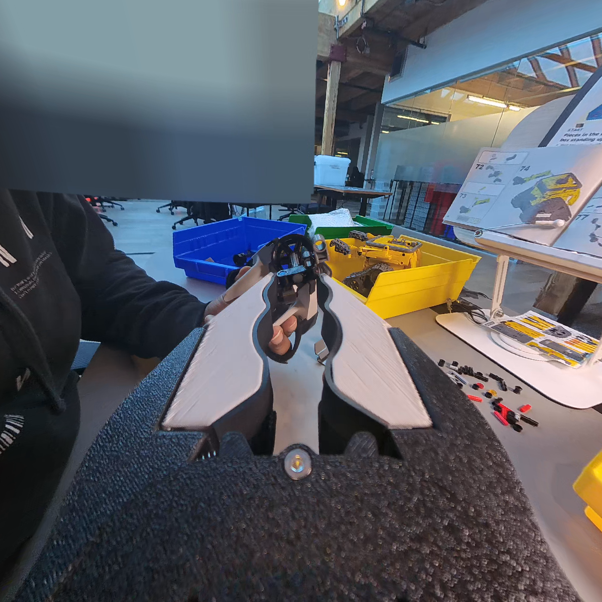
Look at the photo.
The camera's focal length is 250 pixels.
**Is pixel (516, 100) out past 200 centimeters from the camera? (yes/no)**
Yes

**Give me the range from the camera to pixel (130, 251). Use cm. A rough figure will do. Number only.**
279

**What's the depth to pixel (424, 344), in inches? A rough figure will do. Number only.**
16

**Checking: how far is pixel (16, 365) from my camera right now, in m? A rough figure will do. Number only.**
0.19

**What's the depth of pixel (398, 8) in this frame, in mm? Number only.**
4046

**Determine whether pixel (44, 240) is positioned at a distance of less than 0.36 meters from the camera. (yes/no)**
Yes

